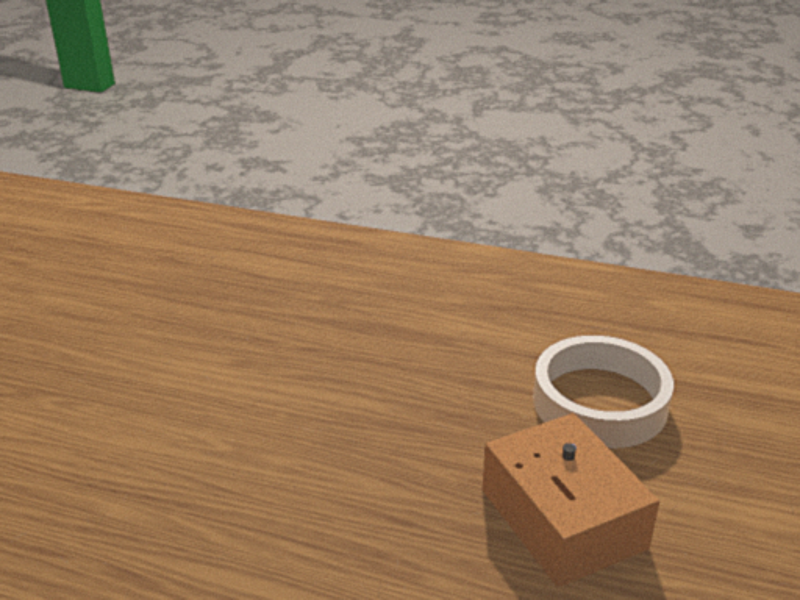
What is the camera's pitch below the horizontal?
34°.

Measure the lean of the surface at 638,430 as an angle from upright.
0°.

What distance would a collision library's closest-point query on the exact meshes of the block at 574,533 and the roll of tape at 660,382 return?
18mm.

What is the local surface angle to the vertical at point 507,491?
0°.

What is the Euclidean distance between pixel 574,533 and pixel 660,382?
173mm.

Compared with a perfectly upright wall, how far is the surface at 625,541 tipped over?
0°.

